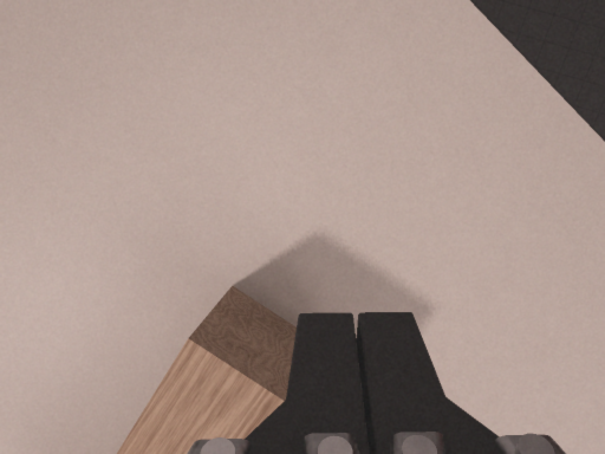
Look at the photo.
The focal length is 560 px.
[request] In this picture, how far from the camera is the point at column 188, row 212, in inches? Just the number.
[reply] 8.8
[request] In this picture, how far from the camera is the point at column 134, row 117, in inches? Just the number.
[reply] 8.6
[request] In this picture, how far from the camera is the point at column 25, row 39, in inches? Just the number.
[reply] 8.6
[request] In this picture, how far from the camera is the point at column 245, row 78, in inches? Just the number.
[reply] 8.2
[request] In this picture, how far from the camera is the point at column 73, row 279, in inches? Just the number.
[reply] 9.4
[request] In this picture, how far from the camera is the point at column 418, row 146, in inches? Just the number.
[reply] 8.1
